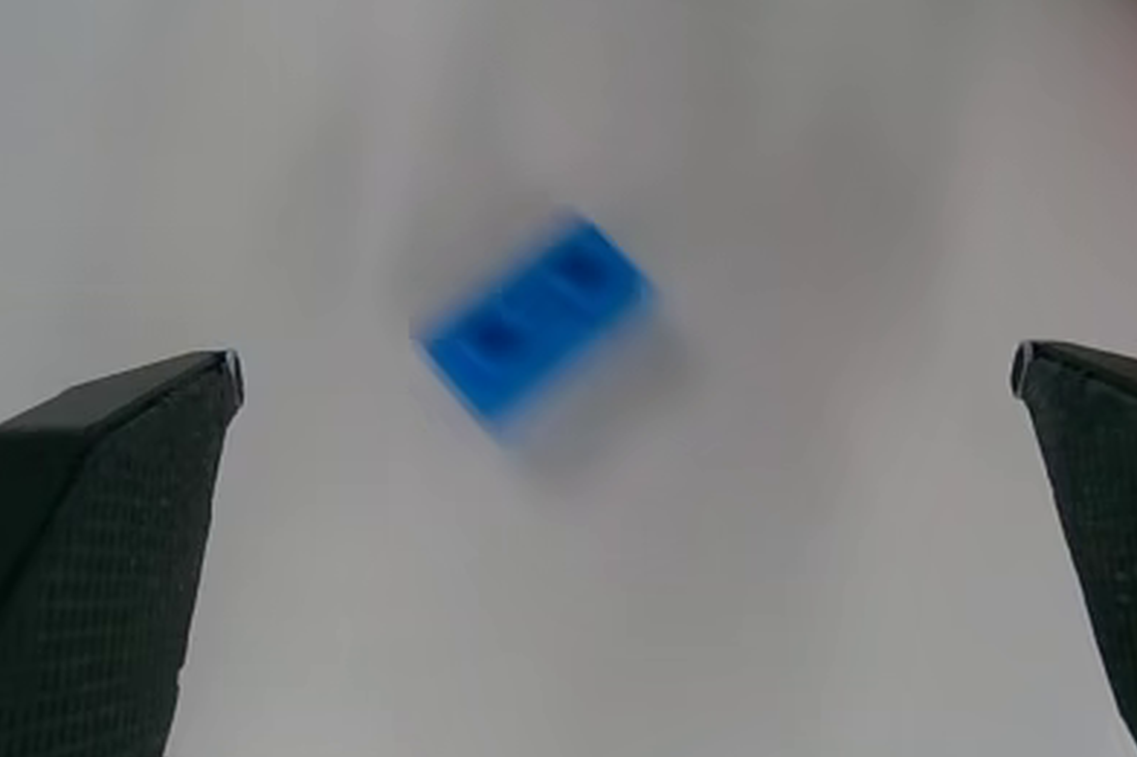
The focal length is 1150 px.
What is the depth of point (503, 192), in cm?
19.0
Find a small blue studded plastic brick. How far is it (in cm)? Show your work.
Position in the image: (578, 291)
Opposite edges: (453, 385), (621, 256)
Span in pixels = √((621 - 453)² + (385 - 256)²) = 212 px
Actual span ≈ 3.1 cm
Distance from the camera = focal length × actual span / span in pixels = 1150 × 3.1 / 212 = 16.8 cm
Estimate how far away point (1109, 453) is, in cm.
8.9
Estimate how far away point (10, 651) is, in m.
0.061
